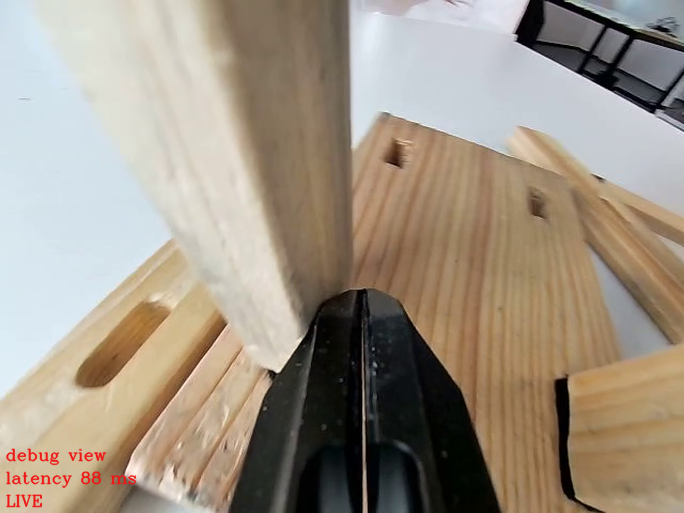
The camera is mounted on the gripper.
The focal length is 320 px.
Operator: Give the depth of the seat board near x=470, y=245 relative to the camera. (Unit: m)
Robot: 0.151m
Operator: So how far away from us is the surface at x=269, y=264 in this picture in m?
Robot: 0.062m
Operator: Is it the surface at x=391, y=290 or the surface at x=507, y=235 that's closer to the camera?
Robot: the surface at x=391, y=290
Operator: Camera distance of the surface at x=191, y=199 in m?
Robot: 0.055m
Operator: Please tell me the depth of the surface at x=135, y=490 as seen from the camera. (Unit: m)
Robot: 0.088m
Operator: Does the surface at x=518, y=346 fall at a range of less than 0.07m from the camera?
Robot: no
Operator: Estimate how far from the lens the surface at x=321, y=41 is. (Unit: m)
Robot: 0.049m
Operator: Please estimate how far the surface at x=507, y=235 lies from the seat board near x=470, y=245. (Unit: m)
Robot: 0.026m
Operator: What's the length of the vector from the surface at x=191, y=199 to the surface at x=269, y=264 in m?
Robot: 0.017m
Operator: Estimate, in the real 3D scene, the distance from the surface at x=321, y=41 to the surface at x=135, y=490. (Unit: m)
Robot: 0.115m
